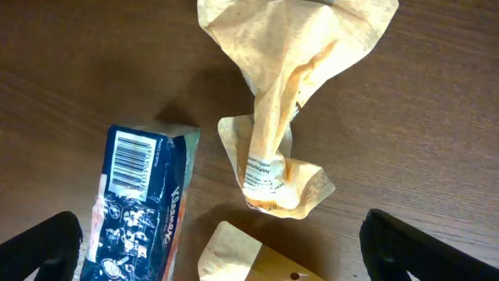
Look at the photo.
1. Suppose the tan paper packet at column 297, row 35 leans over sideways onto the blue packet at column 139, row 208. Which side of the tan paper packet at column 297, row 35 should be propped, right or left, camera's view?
left
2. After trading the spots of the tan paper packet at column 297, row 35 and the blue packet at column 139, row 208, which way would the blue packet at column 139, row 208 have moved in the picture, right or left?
right
